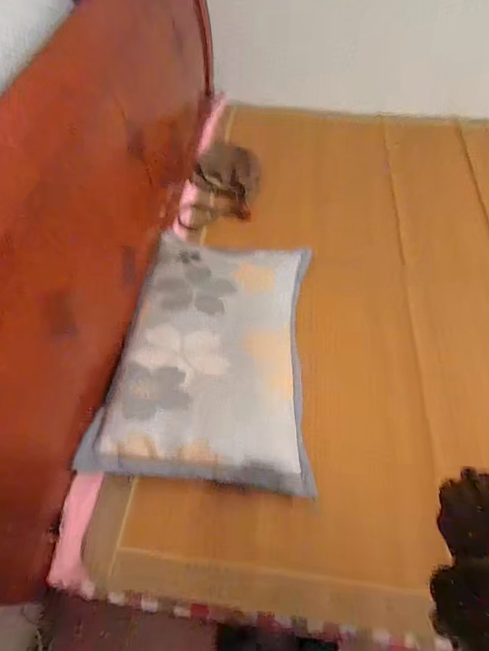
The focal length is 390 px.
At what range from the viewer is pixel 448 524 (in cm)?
48.0

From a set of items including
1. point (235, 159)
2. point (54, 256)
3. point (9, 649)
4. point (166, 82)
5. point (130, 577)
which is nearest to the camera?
point (9, 649)

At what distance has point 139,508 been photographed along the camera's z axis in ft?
2.583

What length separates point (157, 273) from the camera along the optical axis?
1.028m

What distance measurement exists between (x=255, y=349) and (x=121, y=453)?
0.377 m

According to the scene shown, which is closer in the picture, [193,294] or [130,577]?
[130,577]

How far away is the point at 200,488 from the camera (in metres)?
0.827

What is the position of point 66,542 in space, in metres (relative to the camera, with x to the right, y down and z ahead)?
(-0.327, 0.398, 0.725)

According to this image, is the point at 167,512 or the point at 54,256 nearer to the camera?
the point at 167,512

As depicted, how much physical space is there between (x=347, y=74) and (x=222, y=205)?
846mm

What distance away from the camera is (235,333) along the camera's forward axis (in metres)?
0.979

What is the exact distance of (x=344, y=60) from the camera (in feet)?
5.287

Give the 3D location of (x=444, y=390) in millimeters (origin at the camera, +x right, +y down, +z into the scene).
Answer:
(538, 176, 1062)

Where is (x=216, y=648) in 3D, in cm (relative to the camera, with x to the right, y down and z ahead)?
(-5.0, 58.6, 71.6)

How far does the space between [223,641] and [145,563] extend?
0.655 feet

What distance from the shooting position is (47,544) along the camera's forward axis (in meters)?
0.679

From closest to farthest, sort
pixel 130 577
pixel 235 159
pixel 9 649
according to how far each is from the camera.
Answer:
pixel 9 649, pixel 130 577, pixel 235 159

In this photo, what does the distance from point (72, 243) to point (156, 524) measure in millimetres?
694

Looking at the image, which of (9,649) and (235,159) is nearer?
(9,649)

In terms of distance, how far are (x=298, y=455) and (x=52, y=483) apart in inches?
18.61

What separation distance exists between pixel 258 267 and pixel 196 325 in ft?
0.838

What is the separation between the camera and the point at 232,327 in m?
0.986

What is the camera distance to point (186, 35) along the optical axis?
1.312 metres
